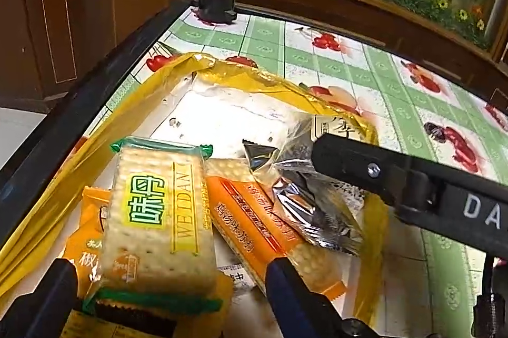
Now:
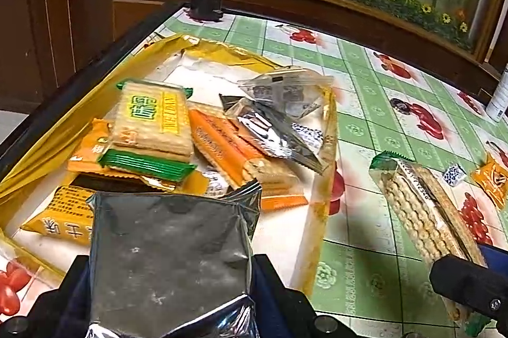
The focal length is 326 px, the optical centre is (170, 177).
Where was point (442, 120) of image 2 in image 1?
[475, 146]
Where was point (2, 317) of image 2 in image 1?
out of view
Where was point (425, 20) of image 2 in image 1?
[441, 16]
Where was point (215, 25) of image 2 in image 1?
[227, 29]
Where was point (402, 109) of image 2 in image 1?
[438, 136]
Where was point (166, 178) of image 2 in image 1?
[180, 312]
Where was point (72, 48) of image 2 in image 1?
[71, 42]
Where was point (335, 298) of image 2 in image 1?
out of view
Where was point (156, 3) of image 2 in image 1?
out of view
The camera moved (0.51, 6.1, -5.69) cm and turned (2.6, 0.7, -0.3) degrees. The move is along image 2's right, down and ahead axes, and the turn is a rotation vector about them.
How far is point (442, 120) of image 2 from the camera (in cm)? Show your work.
In image 1: (475, 146)
Lens distortion: too large to triangulate
Estimated depth ≈ 36.9 cm
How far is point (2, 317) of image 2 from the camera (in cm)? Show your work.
In image 1: out of view, so can't triangulate
Estimated depth ≈ 16.1 cm
